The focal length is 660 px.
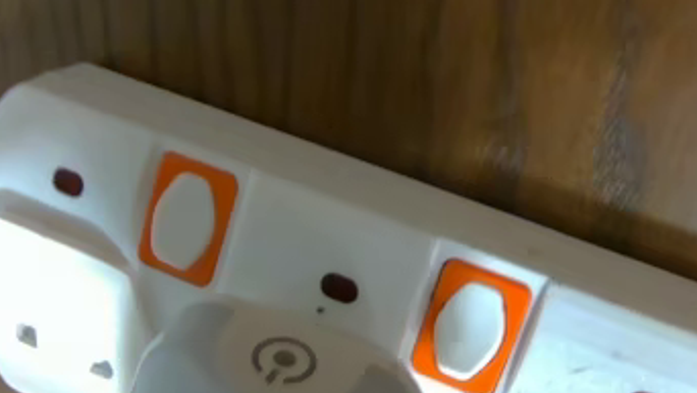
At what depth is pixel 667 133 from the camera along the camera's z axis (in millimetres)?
103

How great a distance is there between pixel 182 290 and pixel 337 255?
3.1 centimetres

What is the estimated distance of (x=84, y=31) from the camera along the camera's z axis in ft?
0.455

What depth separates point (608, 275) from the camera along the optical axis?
0.347ft

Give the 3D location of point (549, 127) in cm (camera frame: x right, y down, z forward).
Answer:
(3.4, -1.2, 11.0)

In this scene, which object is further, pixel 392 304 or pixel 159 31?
pixel 159 31

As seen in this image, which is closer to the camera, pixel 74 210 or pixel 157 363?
pixel 157 363

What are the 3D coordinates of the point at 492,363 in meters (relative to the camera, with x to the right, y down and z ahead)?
(0.024, 0.027, 0.105)

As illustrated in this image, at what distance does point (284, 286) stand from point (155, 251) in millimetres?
25

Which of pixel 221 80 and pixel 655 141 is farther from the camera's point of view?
pixel 221 80

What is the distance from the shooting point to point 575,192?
11.3 centimetres

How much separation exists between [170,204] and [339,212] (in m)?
0.031

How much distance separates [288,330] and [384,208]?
0.025m

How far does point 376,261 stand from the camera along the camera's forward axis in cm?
10.9

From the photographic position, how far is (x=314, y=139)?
0.420 feet

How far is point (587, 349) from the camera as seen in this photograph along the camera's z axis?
0.100 meters

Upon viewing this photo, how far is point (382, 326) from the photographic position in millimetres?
110

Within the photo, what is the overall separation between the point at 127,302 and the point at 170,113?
36mm

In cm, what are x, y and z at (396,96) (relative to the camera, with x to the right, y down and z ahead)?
(0.9, -1.8, 11.8)

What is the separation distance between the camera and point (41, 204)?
0.415ft

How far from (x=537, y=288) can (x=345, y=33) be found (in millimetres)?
55
